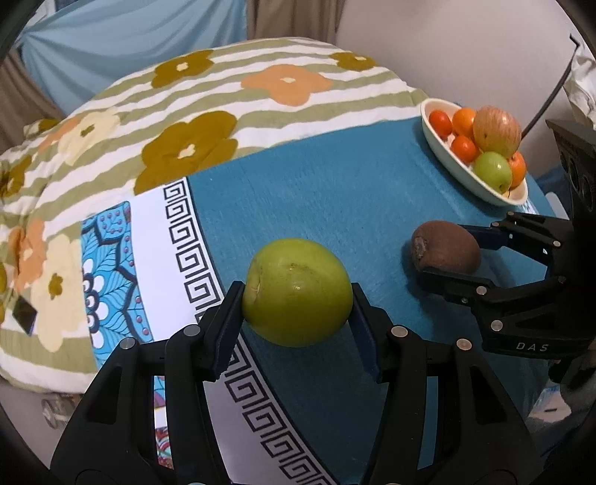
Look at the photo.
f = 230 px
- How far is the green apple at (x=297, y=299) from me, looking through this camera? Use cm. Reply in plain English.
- That's 8.5 centimetres.
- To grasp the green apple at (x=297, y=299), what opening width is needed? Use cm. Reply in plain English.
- The green apple at (x=297, y=299): about 4.8 centimetres.
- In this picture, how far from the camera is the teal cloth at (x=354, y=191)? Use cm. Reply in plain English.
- The teal cloth at (x=354, y=191) sits about 20.0 centimetres away.
